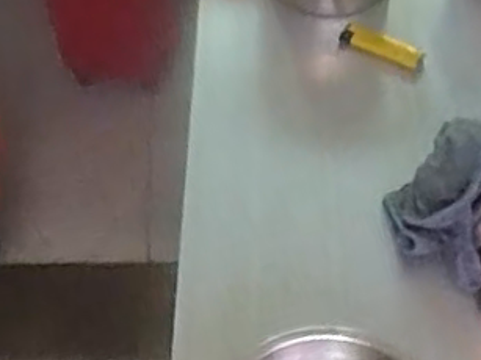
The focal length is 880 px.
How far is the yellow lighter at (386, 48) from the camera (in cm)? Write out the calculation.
Edge pixels: (340, 31), (423, 64)
Real span ≈ 8.4 cm
Apparent span = √((423 - 340)² + (64 - 31)²) = 89 px
Depth = focal length × real span / apparent span = 880 × 8.4 / 89 = 83.1 cm
